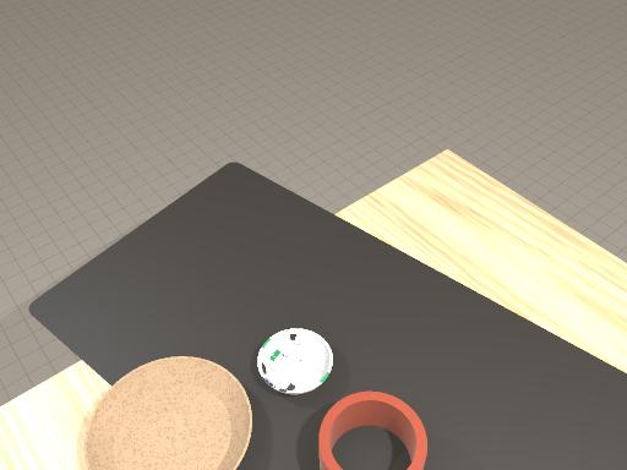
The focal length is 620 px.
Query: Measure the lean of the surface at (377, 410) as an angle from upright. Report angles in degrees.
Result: 0
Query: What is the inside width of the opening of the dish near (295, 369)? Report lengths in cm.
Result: 7.2
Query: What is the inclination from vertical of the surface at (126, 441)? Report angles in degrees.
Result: 90
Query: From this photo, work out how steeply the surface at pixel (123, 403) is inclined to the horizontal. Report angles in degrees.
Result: 40
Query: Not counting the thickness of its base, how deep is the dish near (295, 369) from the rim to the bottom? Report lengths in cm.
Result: 1.4
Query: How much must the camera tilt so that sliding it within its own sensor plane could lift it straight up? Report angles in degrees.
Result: 46
